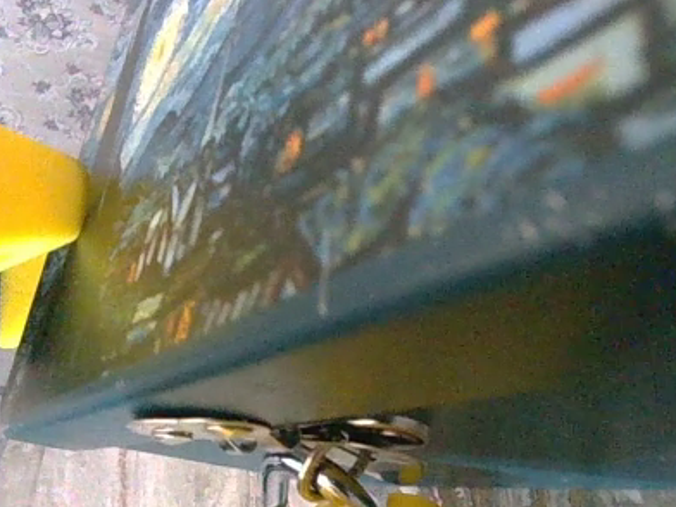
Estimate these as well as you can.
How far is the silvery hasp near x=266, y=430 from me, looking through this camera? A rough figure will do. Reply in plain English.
78 millimeters from the camera.
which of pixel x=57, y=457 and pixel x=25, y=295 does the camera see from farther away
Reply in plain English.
I'd go with pixel x=57, y=457.
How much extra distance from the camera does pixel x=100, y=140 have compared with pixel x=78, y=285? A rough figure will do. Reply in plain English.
by 29 millimeters
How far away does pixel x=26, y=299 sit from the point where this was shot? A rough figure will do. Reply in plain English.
183 millimeters or so.
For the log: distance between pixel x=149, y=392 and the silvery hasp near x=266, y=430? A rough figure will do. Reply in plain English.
15 millimeters or so.
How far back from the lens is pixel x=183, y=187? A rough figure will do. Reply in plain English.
Close to 75 millimeters.
